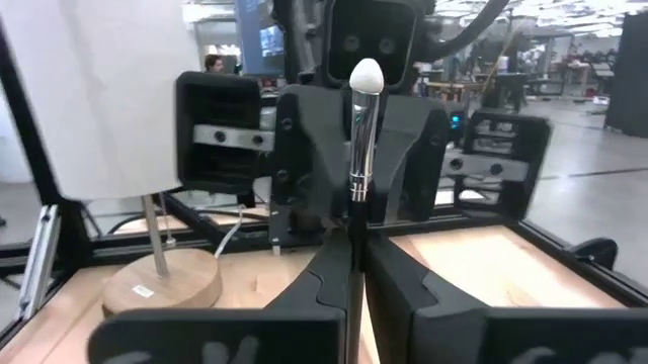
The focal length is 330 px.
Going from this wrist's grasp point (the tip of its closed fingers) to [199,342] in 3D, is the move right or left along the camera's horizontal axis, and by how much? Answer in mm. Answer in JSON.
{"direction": "left", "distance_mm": 25}

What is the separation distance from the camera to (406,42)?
0.558ft

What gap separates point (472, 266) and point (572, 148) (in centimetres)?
470.6

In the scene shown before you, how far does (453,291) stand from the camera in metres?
0.065

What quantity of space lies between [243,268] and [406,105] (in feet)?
1.377

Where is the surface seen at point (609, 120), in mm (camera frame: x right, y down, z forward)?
(3910, -863, 4475)

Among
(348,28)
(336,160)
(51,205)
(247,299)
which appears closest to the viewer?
(336,160)

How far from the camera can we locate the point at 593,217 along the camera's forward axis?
2424mm

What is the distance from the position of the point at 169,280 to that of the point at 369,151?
410 millimetres

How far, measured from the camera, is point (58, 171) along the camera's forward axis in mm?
320

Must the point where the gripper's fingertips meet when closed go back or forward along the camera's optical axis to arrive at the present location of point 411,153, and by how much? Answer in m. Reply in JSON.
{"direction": "forward", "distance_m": 0.044}

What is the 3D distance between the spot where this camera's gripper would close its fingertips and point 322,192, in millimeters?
20

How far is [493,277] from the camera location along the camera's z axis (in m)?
0.456

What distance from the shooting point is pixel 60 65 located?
277mm

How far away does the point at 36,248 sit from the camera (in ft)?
1.452

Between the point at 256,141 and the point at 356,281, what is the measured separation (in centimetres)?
10.1

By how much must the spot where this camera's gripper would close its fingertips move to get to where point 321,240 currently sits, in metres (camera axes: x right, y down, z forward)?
(-0.016, 0.076, 0.437)

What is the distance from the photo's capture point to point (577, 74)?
4.299 metres

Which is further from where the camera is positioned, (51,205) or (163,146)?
(51,205)

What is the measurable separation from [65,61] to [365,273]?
32.2 centimetres

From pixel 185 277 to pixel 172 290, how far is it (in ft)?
0.091

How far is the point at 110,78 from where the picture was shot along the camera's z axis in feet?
0.940

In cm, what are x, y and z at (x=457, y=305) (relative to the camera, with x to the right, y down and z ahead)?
(2.4, 2.2, 5.9)

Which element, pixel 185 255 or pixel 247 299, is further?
pixel 185 255

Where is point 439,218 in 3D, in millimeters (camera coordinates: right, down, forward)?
(210, 65, 599)

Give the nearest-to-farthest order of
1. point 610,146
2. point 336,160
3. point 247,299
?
point 336,160
point 247,299
point 610,146

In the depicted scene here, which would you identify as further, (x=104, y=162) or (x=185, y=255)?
(x=185, y=255)
